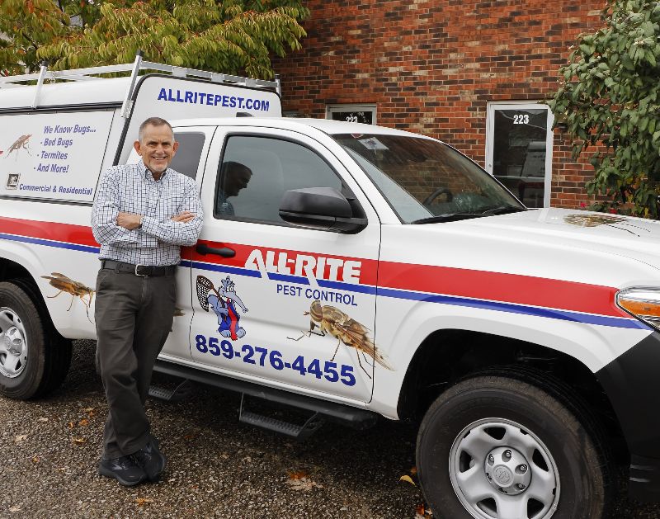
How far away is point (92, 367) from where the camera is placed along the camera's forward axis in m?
5.89

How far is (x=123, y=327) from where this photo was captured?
3.81m

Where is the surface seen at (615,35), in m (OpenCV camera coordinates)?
(2.05, -1.61, 5.13)

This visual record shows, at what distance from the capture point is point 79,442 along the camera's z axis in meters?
4.43

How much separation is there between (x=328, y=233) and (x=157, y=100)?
1882 millimetres

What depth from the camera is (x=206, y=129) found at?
4172 mm

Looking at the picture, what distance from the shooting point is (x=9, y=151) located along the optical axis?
5.19 m

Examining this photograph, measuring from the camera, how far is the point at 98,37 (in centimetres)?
779

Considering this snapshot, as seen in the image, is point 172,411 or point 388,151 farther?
point 172,411

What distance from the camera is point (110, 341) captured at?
379 cm

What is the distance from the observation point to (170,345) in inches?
163

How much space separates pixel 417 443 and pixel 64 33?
747 cm

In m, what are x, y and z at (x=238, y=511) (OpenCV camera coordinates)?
(-0.46, 1.27, 3.58)

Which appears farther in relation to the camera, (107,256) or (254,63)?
(254,63)

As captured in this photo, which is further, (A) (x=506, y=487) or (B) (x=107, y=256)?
(B) (x=107, y=256)

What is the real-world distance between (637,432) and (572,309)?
1.69 ft

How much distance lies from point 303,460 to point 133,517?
1.06 meters

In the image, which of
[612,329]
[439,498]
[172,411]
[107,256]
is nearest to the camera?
[612,329]

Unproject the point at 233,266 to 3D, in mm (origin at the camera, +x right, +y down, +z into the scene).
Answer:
(-515, 35, 3789)

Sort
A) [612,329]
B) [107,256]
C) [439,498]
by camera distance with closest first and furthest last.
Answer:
[612,329] < [439,498] < [107,256]

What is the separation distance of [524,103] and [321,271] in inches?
239

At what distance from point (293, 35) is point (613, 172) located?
16.6 feet

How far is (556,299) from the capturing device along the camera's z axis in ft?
9.36
